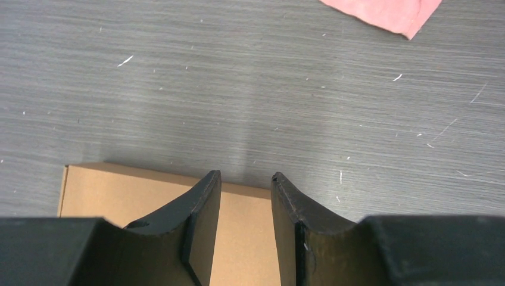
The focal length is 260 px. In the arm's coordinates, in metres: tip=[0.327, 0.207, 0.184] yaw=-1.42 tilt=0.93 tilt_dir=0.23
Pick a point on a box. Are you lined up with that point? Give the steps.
Box: at (114, 192)
Where the gripper would land if lowered vertically: (260, 168)
Gap right in the picture ~ -0.150 m
Gap up in the picture ~ -0.023 m
Picture right, in the arm's axes = (cos(yaw), sin(yaw)) = (cos(-1.42), sin(-1.42)) = (0.150, -0.989)
Picture up, in the arm's axes = (-sin(yaw), cos(yaw)) = (0.989, 0.150)
Move = gap right * picture right + gap up * picture up = -0.150 * (0.150, -0.989) + (-0.023) * (0.989, 0.150) = (-0.045, 0.145) m
Goal = tip + move = (0.327, 0.207) + (-0.045, 0.145) = (0.282, 0.352) m
Distance to move = sqrt((-0.045)**2 + 0.145**2) = 0.152 m
Lined up (within 0.02 m)? 0.152 >= 0.02, so no
